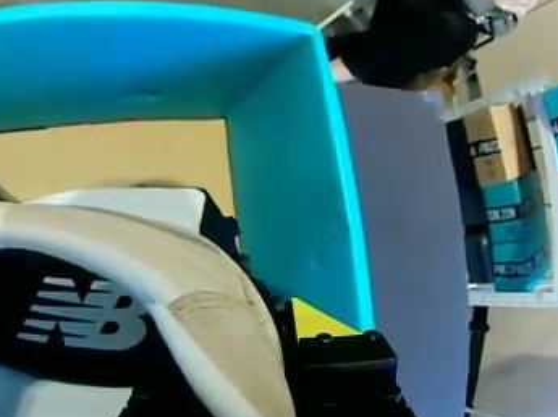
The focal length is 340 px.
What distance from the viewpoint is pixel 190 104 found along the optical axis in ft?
0.740

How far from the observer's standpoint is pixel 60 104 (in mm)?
176

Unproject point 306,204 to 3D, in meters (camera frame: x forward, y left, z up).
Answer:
(0.179, -0.014, 0.002)

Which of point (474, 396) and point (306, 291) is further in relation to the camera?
point (474, 396)

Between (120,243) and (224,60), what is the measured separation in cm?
13.3

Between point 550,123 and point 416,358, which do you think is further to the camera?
point 550,123

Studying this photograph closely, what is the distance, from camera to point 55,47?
11.8cm

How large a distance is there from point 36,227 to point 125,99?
154mm

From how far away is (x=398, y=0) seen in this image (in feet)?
2.866

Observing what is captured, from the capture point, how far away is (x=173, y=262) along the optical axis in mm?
74

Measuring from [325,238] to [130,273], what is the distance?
0.113 meters

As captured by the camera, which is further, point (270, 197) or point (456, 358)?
point (456, 358)

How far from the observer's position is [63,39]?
0.376ft

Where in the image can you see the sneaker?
(38, 265)

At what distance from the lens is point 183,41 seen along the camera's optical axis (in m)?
0.143

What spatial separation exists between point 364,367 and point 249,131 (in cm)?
18.5

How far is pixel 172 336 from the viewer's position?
65mm

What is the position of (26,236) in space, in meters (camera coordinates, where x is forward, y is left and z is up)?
(0.065, 0.060, -0.008)
